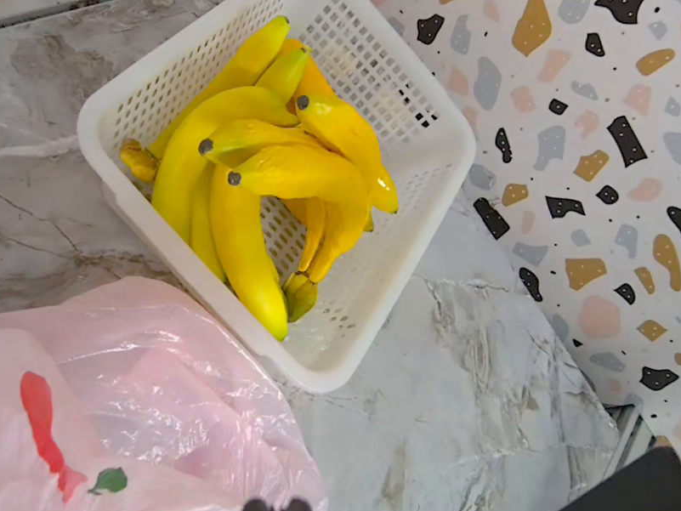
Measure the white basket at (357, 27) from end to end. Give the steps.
Physical size ≈ 26.4 cm
Opposite edges: (178, 32), (402, 288)
Apparent size = √((402 - 178)² + (288 - 32)²) = 340 px
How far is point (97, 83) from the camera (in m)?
0.519
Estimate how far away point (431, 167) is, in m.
0.594
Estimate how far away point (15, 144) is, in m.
0.460
